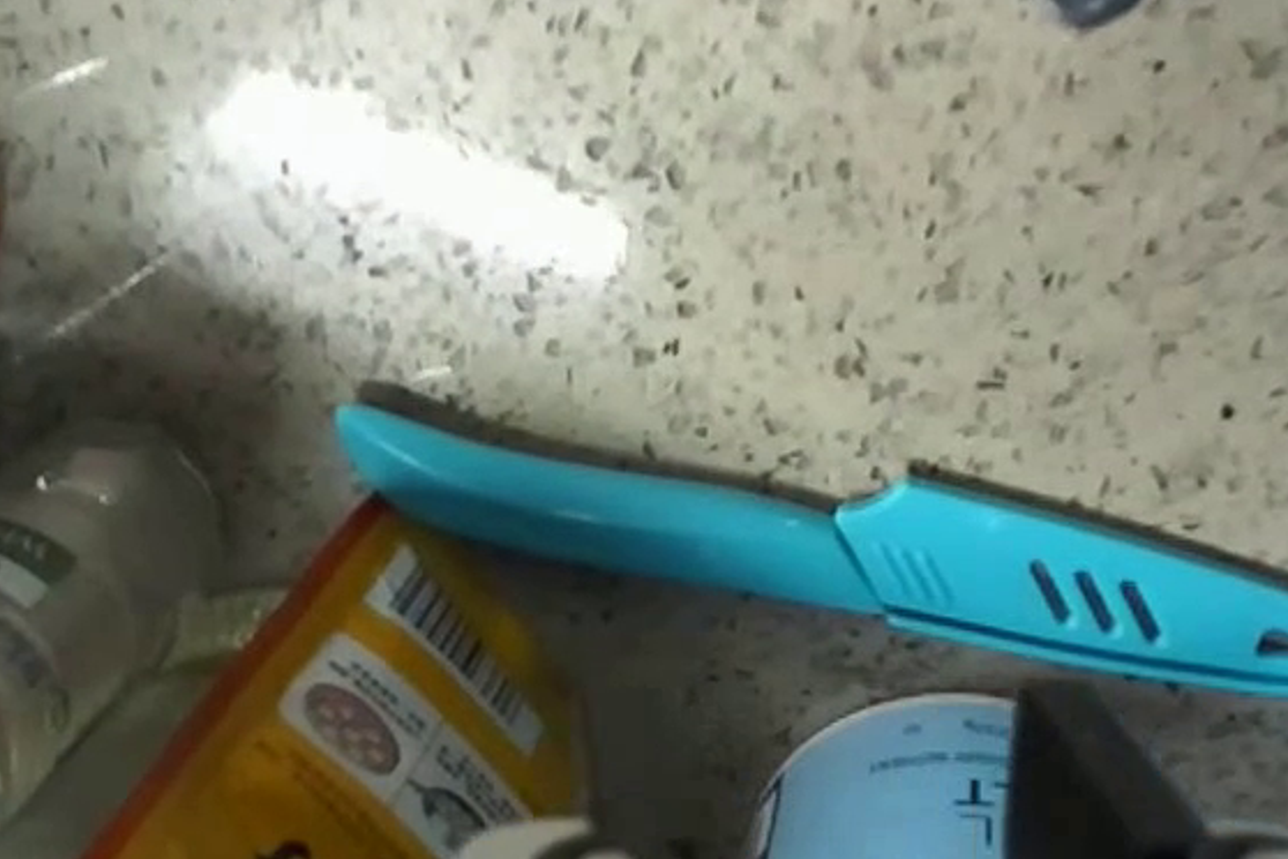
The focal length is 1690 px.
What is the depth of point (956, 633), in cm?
30.5
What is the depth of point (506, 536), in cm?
31.1
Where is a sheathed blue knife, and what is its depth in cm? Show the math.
Location: (949, 555)
Opposite edges: (873, 613), (900, 482)
Size in pixels = sqrt((900 - 873)^2 + (613 - 482)^2) = 134 px
Physical size: about 2.5 cm
Distance = focal length * physical size / size in pixels = 1690 * 2.5 / 134 = 31.5 cm
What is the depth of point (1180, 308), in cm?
27.8
